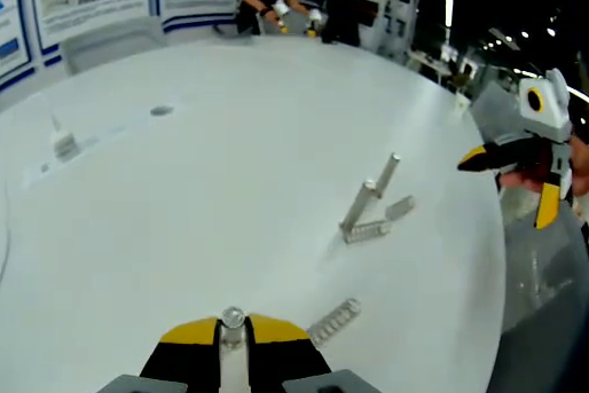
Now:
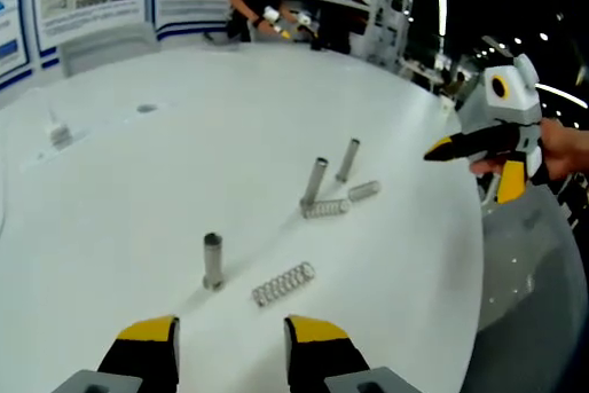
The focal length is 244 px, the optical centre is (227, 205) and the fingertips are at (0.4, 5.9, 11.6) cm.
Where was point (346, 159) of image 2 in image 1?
[384, 177]
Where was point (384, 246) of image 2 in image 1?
[422, 271]
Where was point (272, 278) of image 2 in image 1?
[319, 320]
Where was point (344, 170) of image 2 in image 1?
[380, 187]
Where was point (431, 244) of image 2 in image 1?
[459, 261]
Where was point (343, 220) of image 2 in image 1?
[383, 243]
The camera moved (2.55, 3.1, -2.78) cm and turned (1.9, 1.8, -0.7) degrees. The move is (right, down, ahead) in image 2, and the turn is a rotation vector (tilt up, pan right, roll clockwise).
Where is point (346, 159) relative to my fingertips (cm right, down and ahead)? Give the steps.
Same point in image 1: (384, 177)
Lens distortion: too large to triangulate
Estimated depth ~ 26.2 cm
Right of the camera ~ 14.2 cm
Down from the camera ~ -5.4 cm
Offset = (right, down, depth) - fingertips = (14.2, -5.4, 26.2) - (0.4, 5.9, 11.6) = (13.8, -11.3, 14.6) cm
Between the fingers? no
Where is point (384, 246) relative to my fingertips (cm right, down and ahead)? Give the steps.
Same point in image 1: (422, 271)
Lens distortion: too large to triangulate
Estimated depth ~ 21.2 cm
Right of the camera ~ 16.3 cm
Down from the camera ~ 4.3 cm
Offset = (right, down, depth) - fingertips = (16.3, 4.3, 21.2) - (0.4, 5.9, 11.6) = (15.9, -1.6, 9.6) cm
Between the fingers? no
